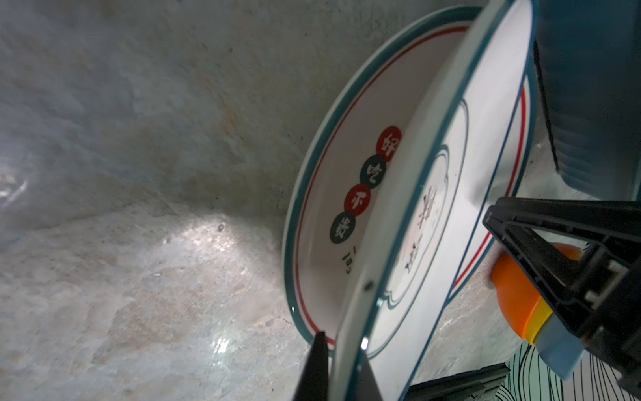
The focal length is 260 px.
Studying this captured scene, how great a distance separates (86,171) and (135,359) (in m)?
0.082

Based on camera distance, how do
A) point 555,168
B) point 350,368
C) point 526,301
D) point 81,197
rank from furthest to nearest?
point 555,168 → point 526,301 → point 81,197 → point 350,368

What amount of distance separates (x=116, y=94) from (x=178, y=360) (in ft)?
0.373

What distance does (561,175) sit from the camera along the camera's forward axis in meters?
0.290

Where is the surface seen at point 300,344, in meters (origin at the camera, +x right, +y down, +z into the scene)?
(-0.013, 0.088, 0.177)

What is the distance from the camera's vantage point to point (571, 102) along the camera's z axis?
0.616ft

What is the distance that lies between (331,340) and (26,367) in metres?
0.124

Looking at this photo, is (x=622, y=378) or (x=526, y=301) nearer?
(x=622, y=378)

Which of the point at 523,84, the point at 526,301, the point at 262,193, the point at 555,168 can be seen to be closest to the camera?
the point at 262,193

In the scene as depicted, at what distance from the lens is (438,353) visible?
328 mm

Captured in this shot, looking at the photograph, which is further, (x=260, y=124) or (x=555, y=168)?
(x=555, y=168)

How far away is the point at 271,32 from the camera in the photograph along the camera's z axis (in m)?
0.097

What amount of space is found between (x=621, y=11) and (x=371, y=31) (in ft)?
0.394

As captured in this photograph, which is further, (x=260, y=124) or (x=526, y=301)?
(x=526, y=301)

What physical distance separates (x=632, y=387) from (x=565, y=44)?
0.174 metres

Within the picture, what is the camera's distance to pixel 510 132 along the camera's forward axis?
0.167 meters

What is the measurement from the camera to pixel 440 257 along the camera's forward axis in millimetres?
186

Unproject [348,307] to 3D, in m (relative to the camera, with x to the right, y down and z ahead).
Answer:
(0.007, 0.025, 0.066)

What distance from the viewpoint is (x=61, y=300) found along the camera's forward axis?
0.320ft

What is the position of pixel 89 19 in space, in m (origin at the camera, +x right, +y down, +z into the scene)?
(-0.063, -0.046, 0.074)

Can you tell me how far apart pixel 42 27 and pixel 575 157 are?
1.163ft

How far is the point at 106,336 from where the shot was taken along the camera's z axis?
0.111 m

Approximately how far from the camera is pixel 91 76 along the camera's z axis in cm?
7.8
